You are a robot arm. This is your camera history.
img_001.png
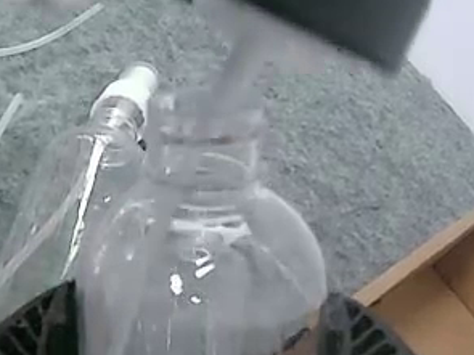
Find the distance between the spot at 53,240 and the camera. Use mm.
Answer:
~243 mm.
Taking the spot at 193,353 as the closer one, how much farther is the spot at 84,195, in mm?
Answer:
~133 mm.
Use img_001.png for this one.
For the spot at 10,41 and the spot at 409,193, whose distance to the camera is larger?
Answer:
The spot at 409,193.
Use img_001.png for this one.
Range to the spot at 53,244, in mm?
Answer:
~242 mm.
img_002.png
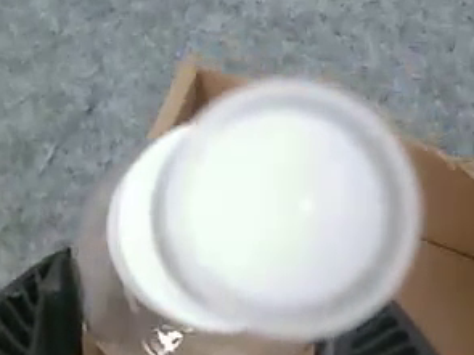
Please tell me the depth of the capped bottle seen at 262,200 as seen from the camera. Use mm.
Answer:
~67 mm.
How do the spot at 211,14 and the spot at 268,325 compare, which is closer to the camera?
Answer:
The spot at 268,325.
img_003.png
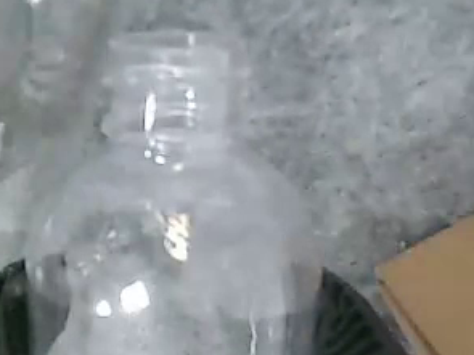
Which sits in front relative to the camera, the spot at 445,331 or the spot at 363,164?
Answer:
The spot at 445,331.
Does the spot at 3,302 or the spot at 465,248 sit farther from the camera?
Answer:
The spot at 465,248.
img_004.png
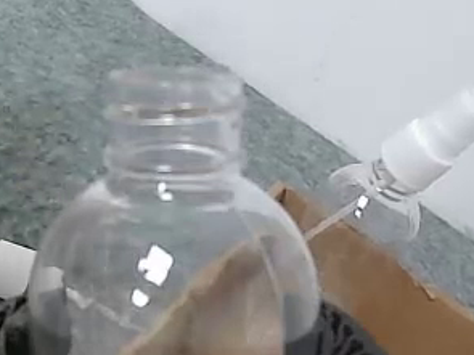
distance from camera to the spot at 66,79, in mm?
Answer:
~413 mm.
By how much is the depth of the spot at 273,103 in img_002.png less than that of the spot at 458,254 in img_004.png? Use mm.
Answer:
378 mm.
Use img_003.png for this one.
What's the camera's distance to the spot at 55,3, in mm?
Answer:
~135 mm.
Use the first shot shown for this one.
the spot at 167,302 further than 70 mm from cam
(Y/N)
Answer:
Y.
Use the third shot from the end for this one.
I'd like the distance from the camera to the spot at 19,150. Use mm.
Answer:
~244 mm.
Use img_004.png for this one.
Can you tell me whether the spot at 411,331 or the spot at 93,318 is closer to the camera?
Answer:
The spot at 93,318.
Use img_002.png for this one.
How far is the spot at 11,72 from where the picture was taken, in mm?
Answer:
~256 mm.
